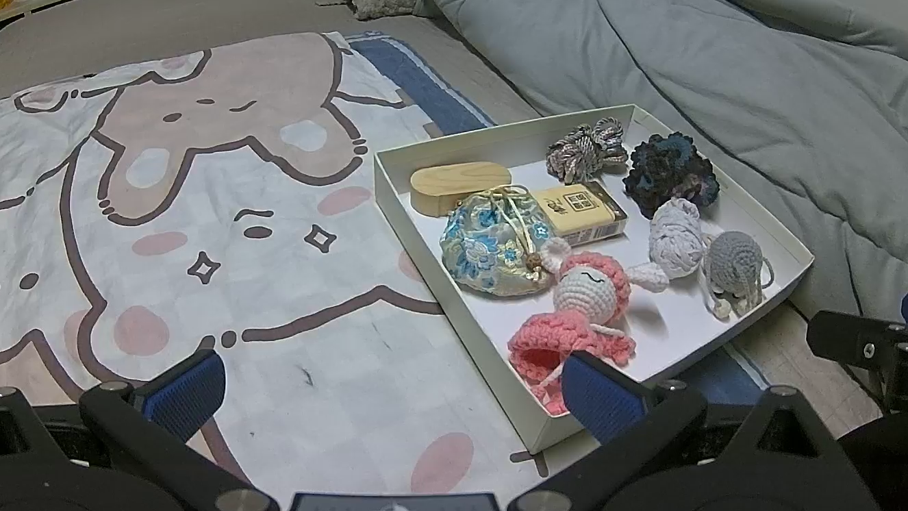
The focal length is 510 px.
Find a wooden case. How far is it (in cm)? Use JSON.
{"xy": [463, 185], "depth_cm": 44.0}
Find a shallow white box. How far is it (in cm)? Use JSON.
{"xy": [388, 181], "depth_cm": 41.4}
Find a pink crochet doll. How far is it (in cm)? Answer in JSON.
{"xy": [573, 305], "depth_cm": 32.6}
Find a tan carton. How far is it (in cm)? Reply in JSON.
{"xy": [583, 216], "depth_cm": 40.7}
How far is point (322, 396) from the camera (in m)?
0.313
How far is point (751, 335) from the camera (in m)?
0.357
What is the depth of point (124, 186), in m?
0.457
